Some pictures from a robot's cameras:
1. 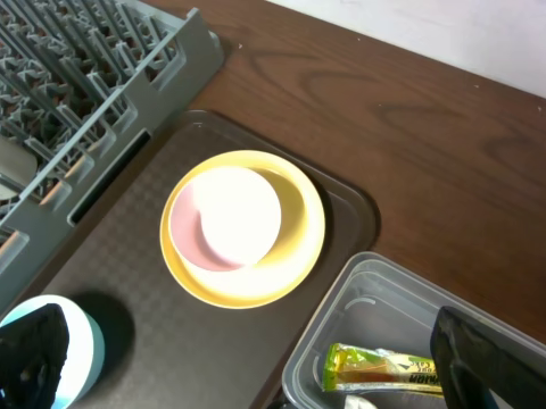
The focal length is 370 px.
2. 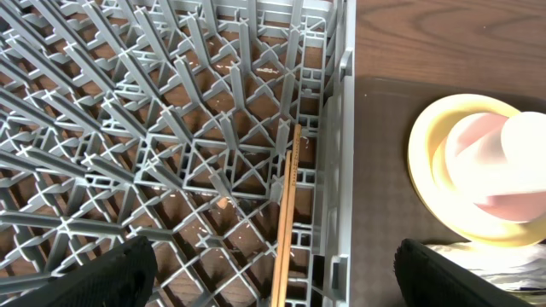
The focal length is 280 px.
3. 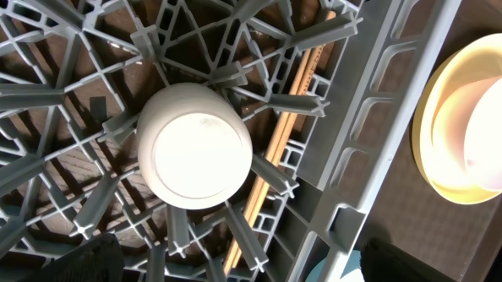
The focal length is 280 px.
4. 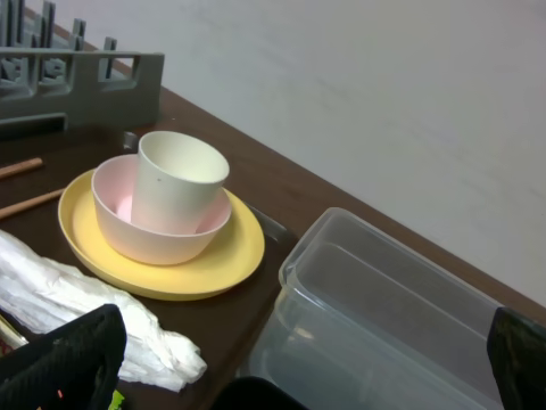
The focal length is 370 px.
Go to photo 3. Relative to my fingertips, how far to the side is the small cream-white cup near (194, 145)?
left 2.2 cm
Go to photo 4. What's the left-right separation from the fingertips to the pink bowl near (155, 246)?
left 11.7 cm
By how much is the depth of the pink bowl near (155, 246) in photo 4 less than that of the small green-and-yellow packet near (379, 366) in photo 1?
4.8 cm
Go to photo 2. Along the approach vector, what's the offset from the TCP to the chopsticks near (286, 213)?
around 15.9 cm
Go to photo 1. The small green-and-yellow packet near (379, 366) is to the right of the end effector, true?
yes
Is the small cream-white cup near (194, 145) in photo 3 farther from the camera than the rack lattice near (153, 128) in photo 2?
no
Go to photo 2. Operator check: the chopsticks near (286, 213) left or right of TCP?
right
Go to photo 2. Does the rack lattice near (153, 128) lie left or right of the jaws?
left
